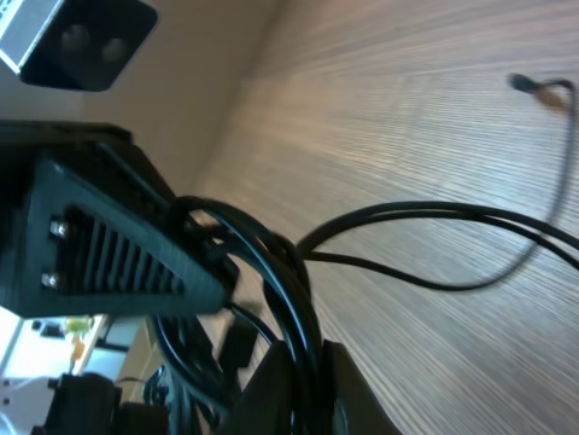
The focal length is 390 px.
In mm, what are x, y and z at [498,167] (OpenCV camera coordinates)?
(136, -33, 245)

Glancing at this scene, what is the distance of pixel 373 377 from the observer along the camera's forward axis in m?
0.273

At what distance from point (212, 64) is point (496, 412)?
86.6 centimetres

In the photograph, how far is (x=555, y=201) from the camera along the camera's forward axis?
8.14 inches

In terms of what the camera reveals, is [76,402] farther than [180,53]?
No

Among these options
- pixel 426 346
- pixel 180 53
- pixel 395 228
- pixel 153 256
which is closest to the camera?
pixel 153 256

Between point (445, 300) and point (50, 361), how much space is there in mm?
2619

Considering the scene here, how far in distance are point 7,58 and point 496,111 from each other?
0.885ft

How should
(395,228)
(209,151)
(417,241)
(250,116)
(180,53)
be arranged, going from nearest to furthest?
(417,241)
(395,228)
(250,116)
(180,53)
(209,151)

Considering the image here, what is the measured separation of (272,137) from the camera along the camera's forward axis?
611 millimetres

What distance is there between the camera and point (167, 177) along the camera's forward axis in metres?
0.916

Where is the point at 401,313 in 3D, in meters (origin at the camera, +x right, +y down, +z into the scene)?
(0.079, 0.068, 0.273)

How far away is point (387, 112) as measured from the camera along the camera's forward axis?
371 mm

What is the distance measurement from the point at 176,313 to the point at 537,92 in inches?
9.82

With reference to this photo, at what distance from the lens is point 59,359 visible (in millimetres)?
2290

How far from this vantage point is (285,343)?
89 millimetres

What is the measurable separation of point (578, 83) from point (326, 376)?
0.239 metres

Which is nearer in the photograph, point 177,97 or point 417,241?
point 417,241

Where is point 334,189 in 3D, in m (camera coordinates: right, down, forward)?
(0.047, -0.029, 0.404)

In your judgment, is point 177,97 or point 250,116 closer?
point 250,116

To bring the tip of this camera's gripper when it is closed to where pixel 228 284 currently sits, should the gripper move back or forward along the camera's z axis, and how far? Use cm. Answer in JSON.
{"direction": "forward", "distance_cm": 5.2}

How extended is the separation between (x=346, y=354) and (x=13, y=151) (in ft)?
0.390

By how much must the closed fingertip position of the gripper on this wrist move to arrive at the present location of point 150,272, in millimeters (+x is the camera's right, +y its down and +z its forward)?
(-56, -15, 51)

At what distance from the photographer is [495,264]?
0.225 m

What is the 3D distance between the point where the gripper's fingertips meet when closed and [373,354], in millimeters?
205

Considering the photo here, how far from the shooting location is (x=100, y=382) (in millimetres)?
446

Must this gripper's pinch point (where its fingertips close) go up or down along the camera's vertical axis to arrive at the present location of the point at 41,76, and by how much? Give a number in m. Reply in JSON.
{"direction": "up", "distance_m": 0.080}
